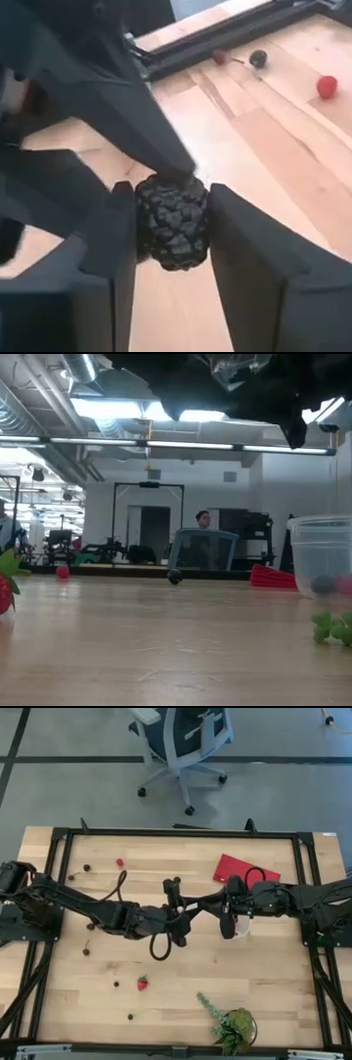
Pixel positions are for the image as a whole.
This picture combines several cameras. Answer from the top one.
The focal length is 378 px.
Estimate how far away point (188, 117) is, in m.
0.515
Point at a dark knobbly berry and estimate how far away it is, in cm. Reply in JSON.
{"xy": [172, 222], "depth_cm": 9.7}
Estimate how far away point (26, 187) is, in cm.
13.4
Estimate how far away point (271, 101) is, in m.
0.485
